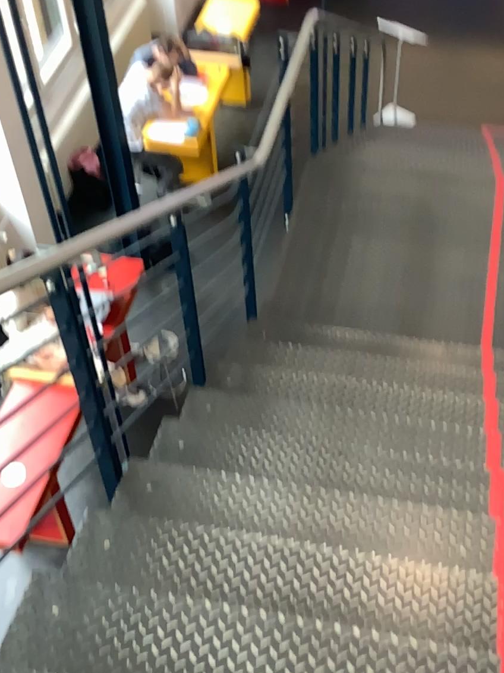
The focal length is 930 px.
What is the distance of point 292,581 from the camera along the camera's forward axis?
7.96 feet

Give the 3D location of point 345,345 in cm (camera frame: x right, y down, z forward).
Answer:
(44, 4, 437)

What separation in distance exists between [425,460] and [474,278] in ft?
6.34

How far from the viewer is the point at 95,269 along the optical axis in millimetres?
2637

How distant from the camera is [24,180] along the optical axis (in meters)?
2.32

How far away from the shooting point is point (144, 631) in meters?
2.17

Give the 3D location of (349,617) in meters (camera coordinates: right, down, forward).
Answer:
(0.24, 0.69, 2.27)

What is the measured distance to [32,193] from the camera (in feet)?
7.66

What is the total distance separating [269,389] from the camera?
12.3ft

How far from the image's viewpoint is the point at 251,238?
4.74 meters

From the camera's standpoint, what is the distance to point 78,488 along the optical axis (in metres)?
2.62

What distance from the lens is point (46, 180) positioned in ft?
7.85

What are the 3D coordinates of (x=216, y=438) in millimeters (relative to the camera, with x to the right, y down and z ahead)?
(-123, 352, 3221)
